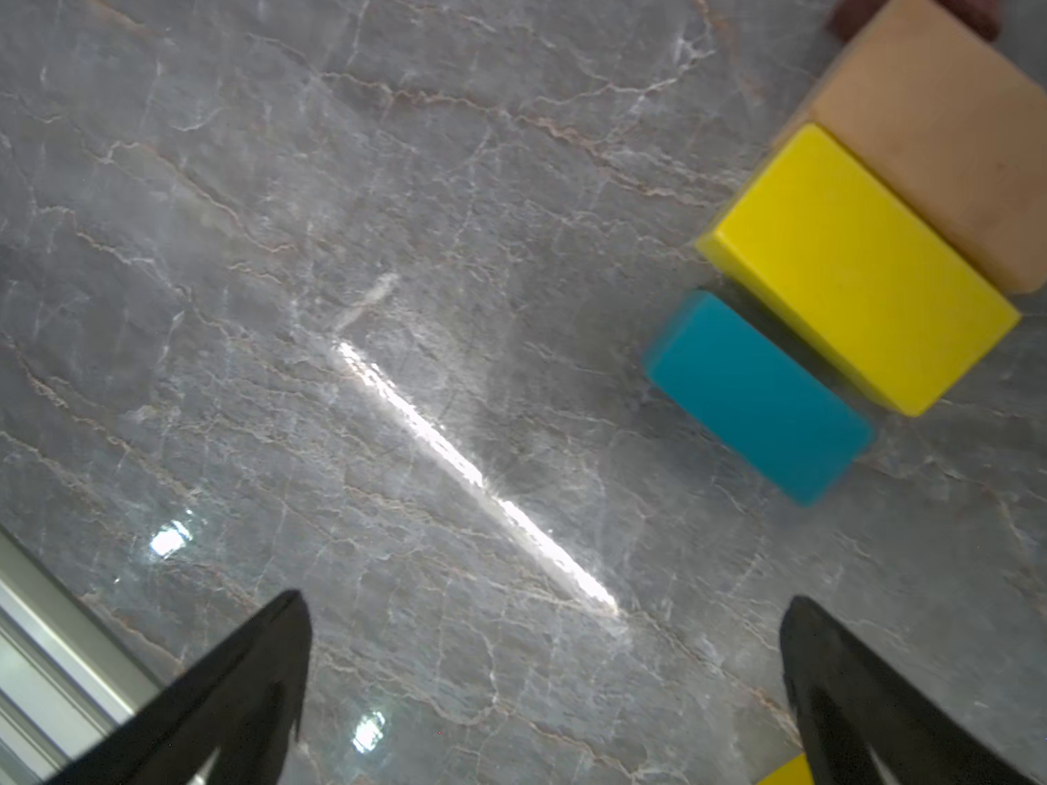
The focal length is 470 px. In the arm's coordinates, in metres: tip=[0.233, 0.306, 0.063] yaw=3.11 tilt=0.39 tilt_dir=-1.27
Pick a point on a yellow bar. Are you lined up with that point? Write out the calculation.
Yellow bar: at (858, 266)
Going straight down, the gripper lands at: (565, 510)
Error right in the picture ~ 0.066 m
Error up in the picture ~ 0.069 m
Picture right, in the arm's axes = (cos(yaw), sin(yaw)) = (cos(3.11), sin(3.11)) = (-1.000, 0.032)
Picture up, in the arm's axes = (-sin(yaw), cos(yaw)) = (-0.032, -1.000)
Move = error right * picture right + error up * picture up = 0.066 * (-1.000, 0.032) + 0.069 * (-0.032, -1.000) = (-0.068, -0.067) m
Goal = tip + move = (0.233, 0.306) + (-0.068, -0.067) = (0.165, 0.239) m
Distance to move = sqrt((-0.068)**2 + (-0.067)**2) = 0.095 m
Lined up (within 0.02 m)? 0.095 >= 0.02, so no
